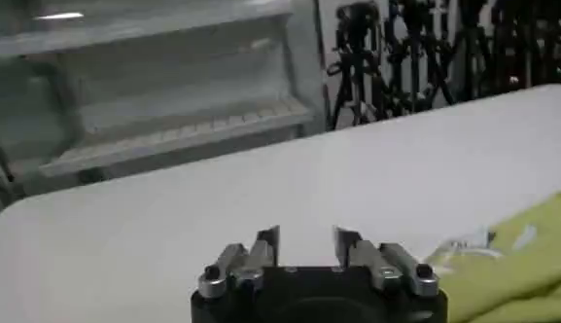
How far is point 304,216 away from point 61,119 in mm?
1248

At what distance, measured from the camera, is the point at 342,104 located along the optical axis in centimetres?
145.6

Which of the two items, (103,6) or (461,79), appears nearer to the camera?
(103,6)

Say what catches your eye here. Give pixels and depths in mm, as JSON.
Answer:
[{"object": "shirt", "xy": [531, 262], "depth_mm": 262}]

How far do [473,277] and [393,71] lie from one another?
1.164m

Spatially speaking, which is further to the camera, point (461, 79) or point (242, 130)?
point (461, 79)

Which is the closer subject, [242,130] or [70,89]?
[242,130]

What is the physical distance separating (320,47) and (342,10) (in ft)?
1.371

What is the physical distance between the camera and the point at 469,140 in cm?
53.0

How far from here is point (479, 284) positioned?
249 mm

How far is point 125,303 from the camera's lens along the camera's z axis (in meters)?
0.312

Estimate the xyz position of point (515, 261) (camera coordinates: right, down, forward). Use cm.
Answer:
(20.0, 8.5, 26.6)

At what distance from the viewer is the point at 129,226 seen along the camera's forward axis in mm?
450

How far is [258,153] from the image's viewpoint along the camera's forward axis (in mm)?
632

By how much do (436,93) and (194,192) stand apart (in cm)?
138.1

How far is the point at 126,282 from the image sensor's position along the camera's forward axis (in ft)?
1.113

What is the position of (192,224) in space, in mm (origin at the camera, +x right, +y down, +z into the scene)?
(-117, 83, 428)

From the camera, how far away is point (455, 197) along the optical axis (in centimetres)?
38.0
